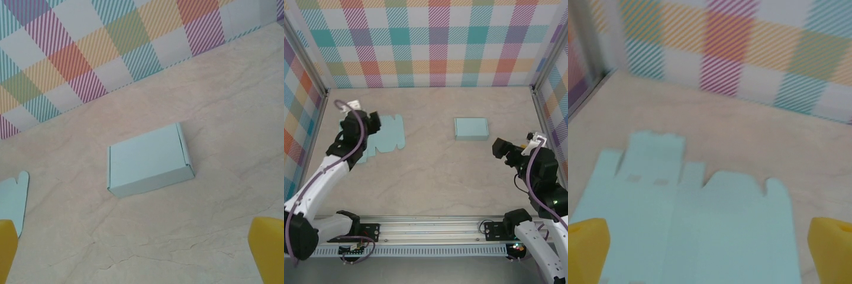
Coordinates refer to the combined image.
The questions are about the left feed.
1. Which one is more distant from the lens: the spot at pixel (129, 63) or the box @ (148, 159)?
the spot at pixel (129, 63)
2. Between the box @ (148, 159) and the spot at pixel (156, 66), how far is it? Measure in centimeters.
around 33.6 cm
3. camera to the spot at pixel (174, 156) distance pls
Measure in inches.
around 15.8 in
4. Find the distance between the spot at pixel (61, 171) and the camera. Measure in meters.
around 0.556 m
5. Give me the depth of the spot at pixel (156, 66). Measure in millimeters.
around 650 mm
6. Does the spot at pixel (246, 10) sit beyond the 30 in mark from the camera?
no
